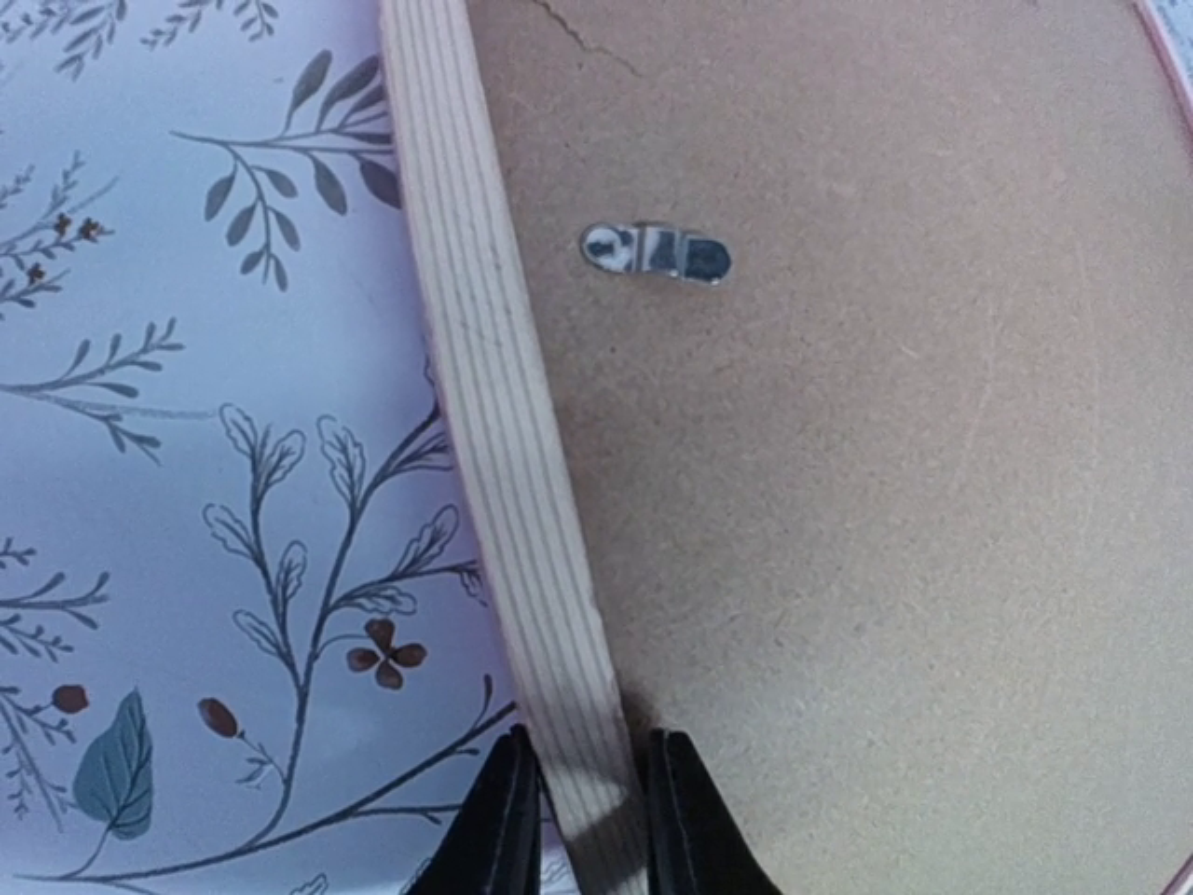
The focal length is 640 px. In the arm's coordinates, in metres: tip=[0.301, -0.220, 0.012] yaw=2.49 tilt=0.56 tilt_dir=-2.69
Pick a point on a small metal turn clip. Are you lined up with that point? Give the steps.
Small metal turn clip: at (664, 250)
Spot straight below the gripper: (593, 760)
Error right in the picture ≈ 0.013 m
Error up in the picture ≈ 0.083 m
Picture right, in the arm's axes = (cos(yaw), sin(yaw)) = (cos(2.49), sin(2.49)) = (-0.795, 0.606)
Picture up, in the arm's axes = (-sin(yaw), cos(yaw)) = (-0.606, -0.795)
Move = error right × picture right + error up × picture up = 0.013 × (-0.795, 0.606) + 0.083 × (-0.606, -0.795) = (-0.061, -0.058) m
New position = tip + move = (0.301, -0.220) + (-0.061, -0.058) = (0.240, -0.278) m
Length of the move = √((-0.061)² + (-0.058)²) = 0.084 m
Lined up (within 0.02 m)? 0.084 ≥ 0.02, so no
